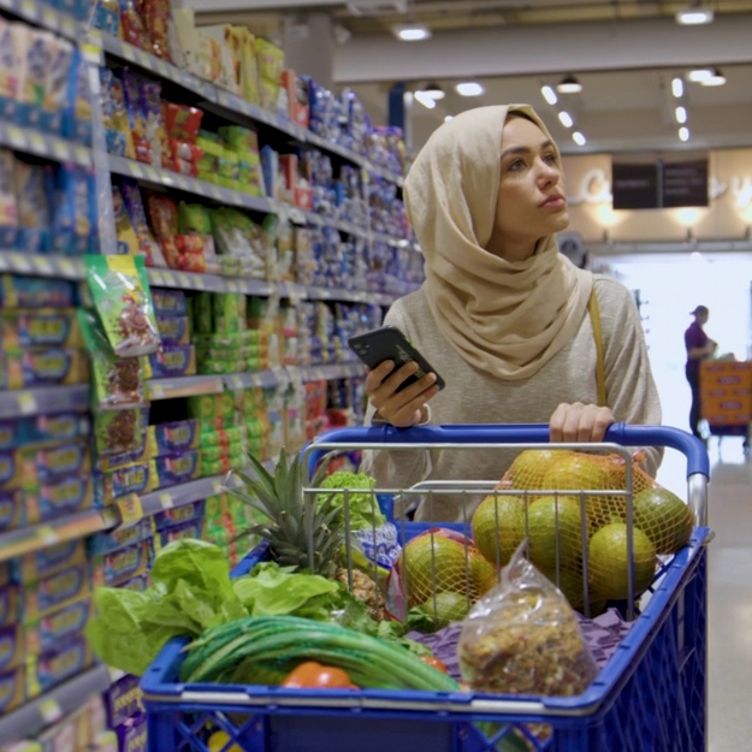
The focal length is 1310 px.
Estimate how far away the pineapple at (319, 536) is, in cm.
156.2
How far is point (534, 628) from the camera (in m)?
1.12
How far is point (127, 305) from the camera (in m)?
3.25
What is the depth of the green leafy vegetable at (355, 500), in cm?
171.5
